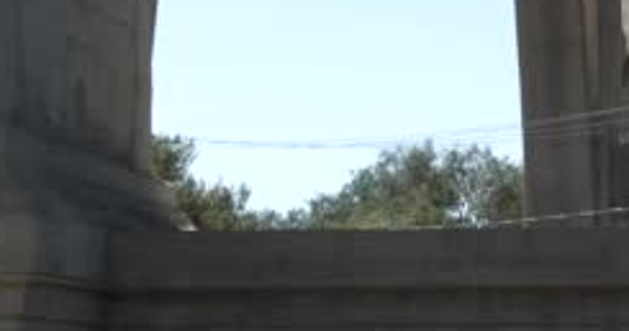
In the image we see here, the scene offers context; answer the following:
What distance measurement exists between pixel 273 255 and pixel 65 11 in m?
2.53

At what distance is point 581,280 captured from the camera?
54.2 feet

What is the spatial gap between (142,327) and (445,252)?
247 cm

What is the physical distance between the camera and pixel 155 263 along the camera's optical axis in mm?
17248

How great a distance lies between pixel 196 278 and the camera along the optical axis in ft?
56.3

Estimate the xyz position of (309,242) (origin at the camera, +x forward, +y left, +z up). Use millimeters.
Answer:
(16955, 39, -580)

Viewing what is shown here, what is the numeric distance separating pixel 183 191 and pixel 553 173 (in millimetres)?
12675

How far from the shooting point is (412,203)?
66.4 metres

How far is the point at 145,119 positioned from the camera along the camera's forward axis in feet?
64.3

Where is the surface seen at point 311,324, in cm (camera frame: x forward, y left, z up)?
(1705, 2, -121)

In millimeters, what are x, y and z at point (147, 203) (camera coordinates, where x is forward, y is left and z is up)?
(19118, 1408, -327)

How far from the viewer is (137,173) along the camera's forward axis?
19.1 meters

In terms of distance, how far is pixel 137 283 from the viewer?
17.3 metres

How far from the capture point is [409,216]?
6022cm

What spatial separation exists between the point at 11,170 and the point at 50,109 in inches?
51.4

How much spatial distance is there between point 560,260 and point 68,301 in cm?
363

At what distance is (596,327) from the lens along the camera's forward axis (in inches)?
653

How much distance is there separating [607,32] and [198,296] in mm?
21637
